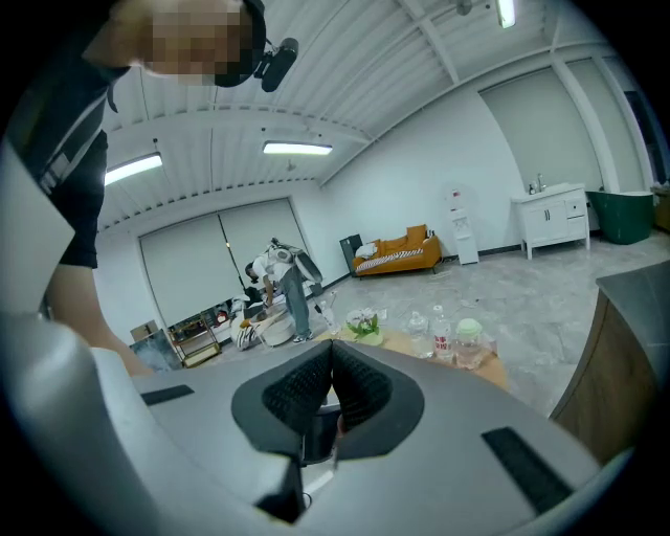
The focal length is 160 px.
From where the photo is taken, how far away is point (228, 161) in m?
2.014

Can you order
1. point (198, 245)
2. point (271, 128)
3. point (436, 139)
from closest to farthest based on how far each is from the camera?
point (271, 128) → point (436, 139) → point (198, 245)

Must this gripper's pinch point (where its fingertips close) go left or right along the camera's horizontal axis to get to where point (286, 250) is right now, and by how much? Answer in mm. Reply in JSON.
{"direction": "left", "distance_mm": 579}

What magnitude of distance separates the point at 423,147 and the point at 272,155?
264.7cm

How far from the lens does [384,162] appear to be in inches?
109.02

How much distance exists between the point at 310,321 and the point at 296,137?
304.0cm

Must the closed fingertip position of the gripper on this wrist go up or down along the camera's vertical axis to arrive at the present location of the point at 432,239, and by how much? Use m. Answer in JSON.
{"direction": "up", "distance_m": 0.470}

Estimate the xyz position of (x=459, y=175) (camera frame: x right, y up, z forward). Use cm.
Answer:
(195.0, 139.2, 194.0)

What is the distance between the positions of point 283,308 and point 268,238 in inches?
72.34

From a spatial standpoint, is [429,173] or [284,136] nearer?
[284,136]

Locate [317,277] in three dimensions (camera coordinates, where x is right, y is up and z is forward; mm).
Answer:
(-222, -180, 1883)

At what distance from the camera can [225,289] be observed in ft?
9.325

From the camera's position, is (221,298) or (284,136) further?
(221,298)

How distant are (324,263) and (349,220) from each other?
1.277 meters

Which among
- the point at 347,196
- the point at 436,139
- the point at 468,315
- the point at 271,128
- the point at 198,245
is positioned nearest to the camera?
the point at 468,315

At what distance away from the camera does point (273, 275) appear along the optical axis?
190.2 centimetres

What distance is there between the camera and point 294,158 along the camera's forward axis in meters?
2.744

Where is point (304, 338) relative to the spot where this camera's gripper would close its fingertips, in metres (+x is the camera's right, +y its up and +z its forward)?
(-0.401, -0.912, 1.769)

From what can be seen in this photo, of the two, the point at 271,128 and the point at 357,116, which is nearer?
the point at 271,128

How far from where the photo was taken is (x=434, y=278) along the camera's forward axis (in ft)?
7.018

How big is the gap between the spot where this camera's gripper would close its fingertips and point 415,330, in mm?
538

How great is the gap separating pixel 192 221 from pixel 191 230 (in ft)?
0.649

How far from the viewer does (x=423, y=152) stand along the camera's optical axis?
7.191 feet

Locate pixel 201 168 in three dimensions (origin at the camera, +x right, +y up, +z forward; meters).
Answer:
(-2.129, 1.503, 1.815)

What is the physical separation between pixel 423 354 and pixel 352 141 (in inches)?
142.64

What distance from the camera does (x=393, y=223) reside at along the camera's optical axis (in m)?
3.153

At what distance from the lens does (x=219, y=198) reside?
2684mm
